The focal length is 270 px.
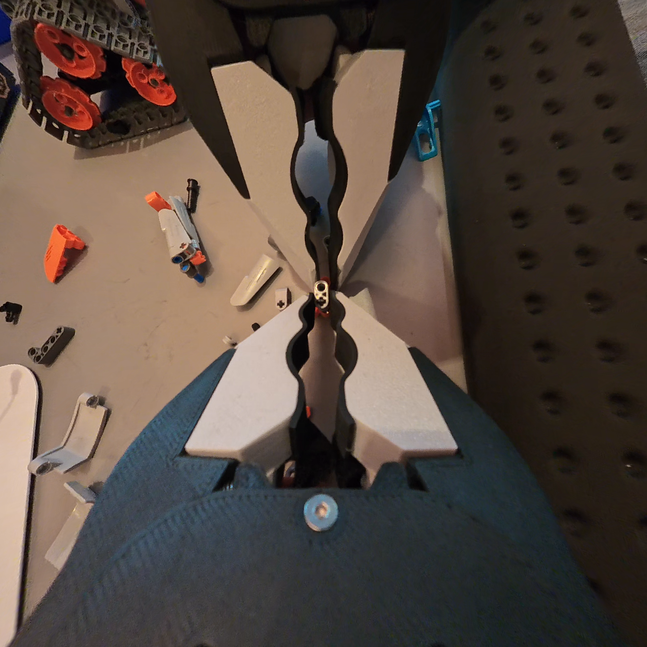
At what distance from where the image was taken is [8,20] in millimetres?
299

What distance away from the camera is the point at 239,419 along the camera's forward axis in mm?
70

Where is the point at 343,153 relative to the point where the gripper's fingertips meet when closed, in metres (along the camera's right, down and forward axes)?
(0.008, -0.051, -0.045)

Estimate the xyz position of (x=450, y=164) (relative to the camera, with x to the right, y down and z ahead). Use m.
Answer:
(0.074, -0.093, 0.160)

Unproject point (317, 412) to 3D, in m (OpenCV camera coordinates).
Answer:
(-0.003, 0.050, 0.152)

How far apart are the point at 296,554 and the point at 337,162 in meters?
0.13

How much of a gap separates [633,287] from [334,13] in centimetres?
15.7

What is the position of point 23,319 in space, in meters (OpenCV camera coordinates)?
(-0.235, -0.003, 0.212)

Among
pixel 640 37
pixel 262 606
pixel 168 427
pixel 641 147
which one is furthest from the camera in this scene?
pixel 640 37

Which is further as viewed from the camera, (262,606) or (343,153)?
(343,153)

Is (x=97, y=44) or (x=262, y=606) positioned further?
(x=97, y=44)

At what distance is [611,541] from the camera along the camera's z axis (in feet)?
0.33

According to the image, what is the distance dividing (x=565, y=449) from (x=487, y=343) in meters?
0.05

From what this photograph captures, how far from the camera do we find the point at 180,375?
0.17m

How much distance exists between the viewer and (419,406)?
0.07 meters

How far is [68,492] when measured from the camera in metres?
0.17

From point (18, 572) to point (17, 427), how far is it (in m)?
0.09

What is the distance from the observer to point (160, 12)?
77mm

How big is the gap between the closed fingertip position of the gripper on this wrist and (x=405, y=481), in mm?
108

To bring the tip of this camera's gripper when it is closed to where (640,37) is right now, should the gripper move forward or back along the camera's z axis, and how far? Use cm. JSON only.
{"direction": "forward", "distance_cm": 83.7}

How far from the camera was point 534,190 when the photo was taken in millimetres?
136

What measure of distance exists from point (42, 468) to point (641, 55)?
183.7 centimetres

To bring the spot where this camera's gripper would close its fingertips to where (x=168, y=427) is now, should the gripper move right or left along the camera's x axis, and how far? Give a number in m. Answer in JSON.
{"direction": "left", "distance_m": 0.039}

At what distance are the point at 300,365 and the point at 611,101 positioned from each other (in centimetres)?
20.5

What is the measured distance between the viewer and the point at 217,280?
18.6 cm

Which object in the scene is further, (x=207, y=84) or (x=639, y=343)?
(x=639, y=343)

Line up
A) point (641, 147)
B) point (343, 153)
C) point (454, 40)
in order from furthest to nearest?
point (454, 40), point (641, 147), point (343, 153)
